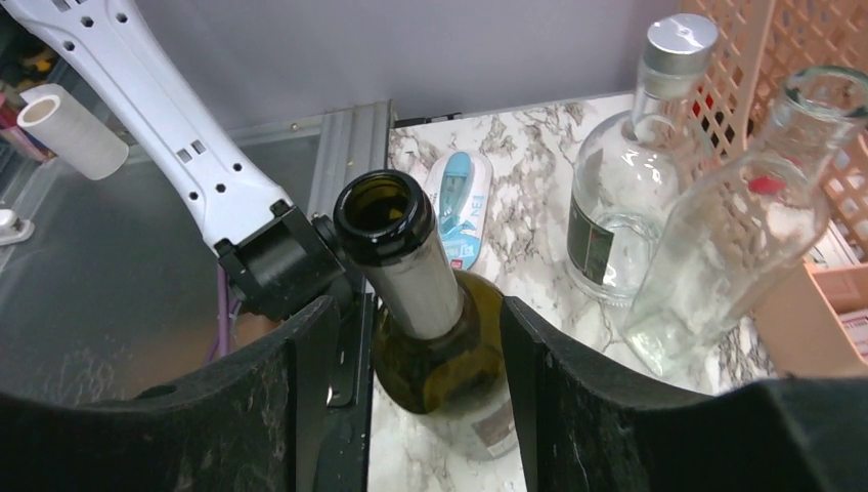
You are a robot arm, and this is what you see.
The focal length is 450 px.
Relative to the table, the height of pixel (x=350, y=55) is seventy-nine millimetres.
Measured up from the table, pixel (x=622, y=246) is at ninety-nine millimetres.
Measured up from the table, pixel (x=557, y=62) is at twenty-eight millimetres.
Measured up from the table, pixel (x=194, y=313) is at zero millimetres.
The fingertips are two hundred fifty millimetres off the table.
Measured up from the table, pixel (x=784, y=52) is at ninety-one millimetres.
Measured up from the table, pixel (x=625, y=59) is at eighteen millimetres.
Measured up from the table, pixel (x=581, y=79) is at zero millimetres.
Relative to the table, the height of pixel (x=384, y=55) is seventy-one millimetres.
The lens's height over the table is three hundred eighty-four millimetres.
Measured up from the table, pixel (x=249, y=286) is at one hundred thirty-five millimetres.
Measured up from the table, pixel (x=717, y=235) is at one hundred seventy-two millimetres.
